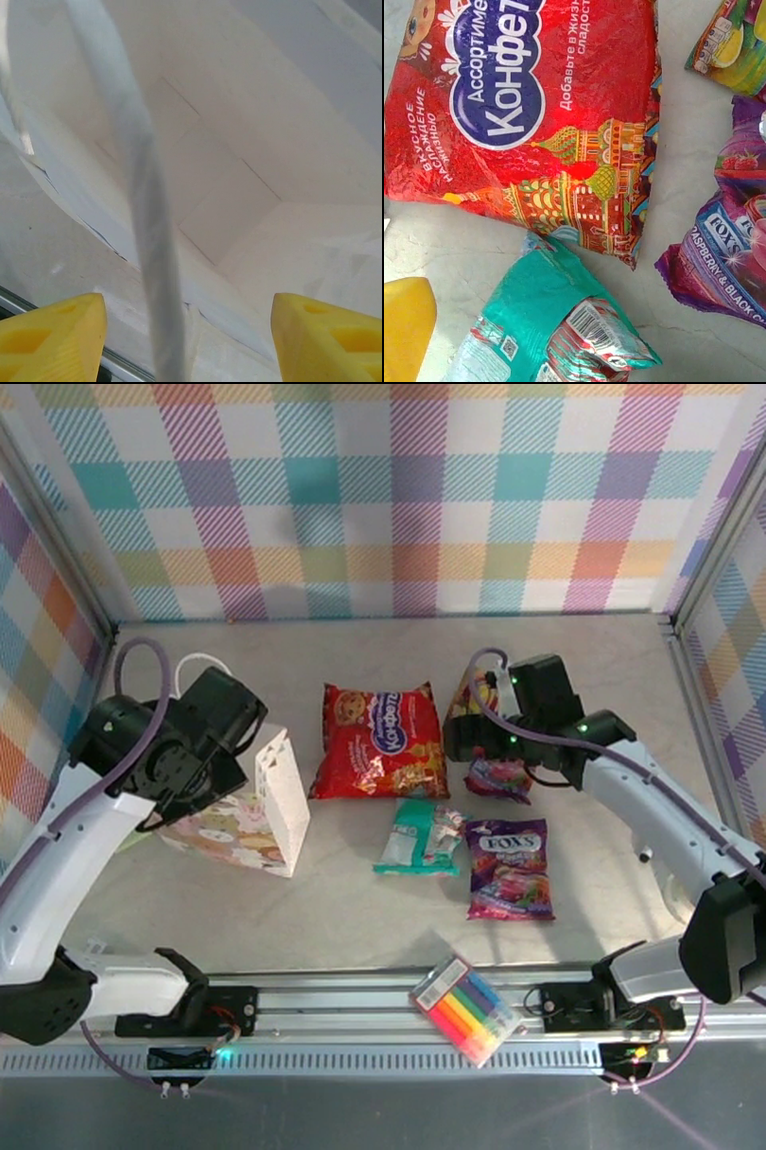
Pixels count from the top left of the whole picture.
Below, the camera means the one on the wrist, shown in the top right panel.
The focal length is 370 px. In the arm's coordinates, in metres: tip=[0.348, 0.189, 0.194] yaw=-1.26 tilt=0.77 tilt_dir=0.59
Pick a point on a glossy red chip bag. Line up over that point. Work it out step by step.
Glossy red chip bag: pixel (531, 108)
Where the gripper would land: (676, 274)
Gap right in the image ~ -0.084 m
Gap up in the image ~ 0.104 m
Image right, in the arm's axes = (cos(yaw), sin(yaw)) = (cos(-1.26), sin(-1.26)) = (0.306, -0.952)
Image up, in the arm's axes = (-sin(yaw), cos(yaw)) = (0.952, 0.306)
Move = gap right * image right + gap up * image up = -0.084 * (0.306, -0.952) + 0.104 * (0.952, 0.306) = (0.073, 0.112) m
Goal = tip + move = (0.348, 0.189) + (0.073, 0.112) = (0.421, 0.301) m
Length of the move = sqrt(0.073**2 + 0.112**2) = 0.134 m
Lined up before the move (within 0.02 m)? 0.134 >= 0.02, so no
